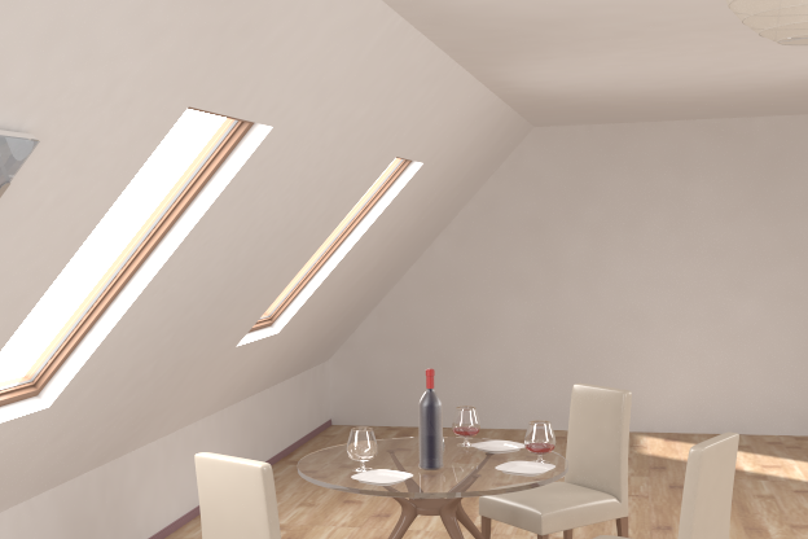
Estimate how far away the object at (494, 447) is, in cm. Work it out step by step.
Edges: (472, 446), (524, 446)
Actual size: about 24.0 cm
Apparent size = 524 - 472 = 52 px
Focal length: about 1150 px
Distance = focal length * actual size / apparent size = 1150 * 24.0 / 52 = 530.8 cm
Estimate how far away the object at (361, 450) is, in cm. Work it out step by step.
Edges: (362, 426), (362, 470)
Actual size: about 19.0 cm
Apparent size = 470 - 426 = 44 px
Distance = focal length * actual size / apparent size = 1150 * 19.0 / 44 = 496.6 cm
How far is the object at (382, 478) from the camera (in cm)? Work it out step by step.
Edges: (351, 476), (412, 476)
Actual size: about 25.0 cm
Apparent size = 412 - 351 = 61 px
Distance = focal length * actual size / apparent size = 1150 * 25.0 / 61 = 471.3 cm
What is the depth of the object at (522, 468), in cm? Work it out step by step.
Edges: (495, 468), (555, 467)
Actual size: about 25.3 cm
Apparent size = sqrt((555 - 495)^2 + (468 - 467)^2) = 60 px
Distance = focal length * actual size / apparent size = 1150 * 25.3 / 60 = 484.9 cm
